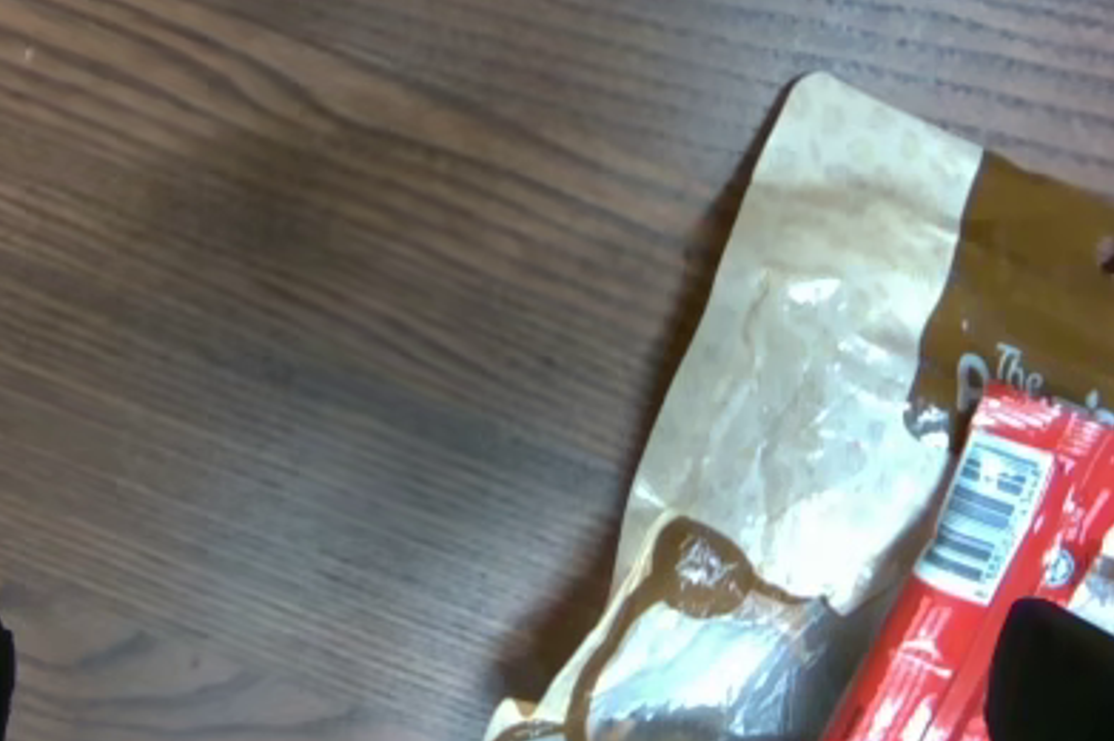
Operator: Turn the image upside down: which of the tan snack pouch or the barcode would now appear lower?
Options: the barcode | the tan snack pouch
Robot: the tan snack pouch
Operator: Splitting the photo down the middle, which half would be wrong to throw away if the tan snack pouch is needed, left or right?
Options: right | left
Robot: right
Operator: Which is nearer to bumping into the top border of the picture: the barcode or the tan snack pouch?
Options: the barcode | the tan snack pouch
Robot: the tan snack pouch
